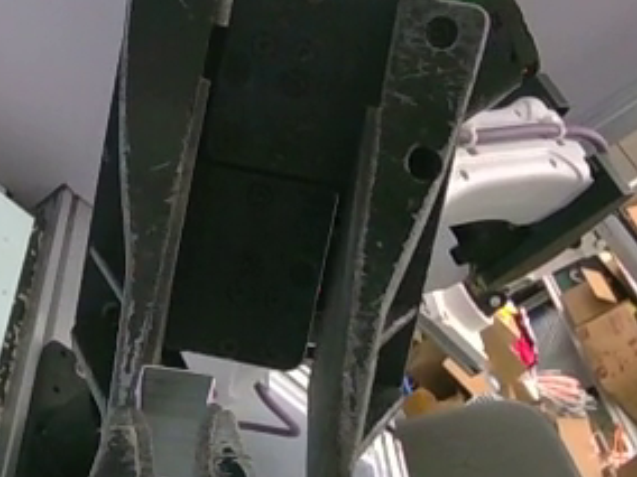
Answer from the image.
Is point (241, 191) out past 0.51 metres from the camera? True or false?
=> false
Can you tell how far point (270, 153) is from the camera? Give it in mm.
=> 208
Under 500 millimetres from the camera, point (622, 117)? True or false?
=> false
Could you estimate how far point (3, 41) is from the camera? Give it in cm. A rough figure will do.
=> 80
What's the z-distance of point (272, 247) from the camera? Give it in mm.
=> 211
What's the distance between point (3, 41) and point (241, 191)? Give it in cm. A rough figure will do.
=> 68
